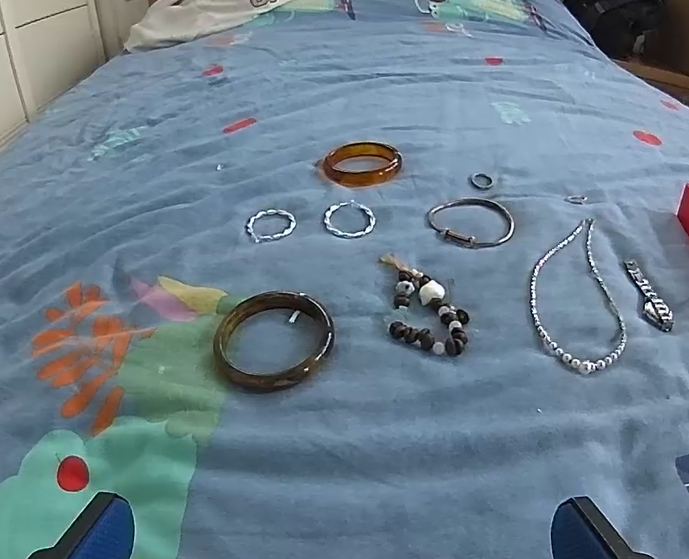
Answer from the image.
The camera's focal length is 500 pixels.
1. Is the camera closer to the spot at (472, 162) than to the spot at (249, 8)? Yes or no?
Yes
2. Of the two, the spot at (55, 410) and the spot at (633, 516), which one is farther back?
The spot at (55, 410)
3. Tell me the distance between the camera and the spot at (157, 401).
About 273 millimetres
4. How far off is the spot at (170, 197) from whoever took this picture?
About 456 millimetres
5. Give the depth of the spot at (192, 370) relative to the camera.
About 291 millimetres
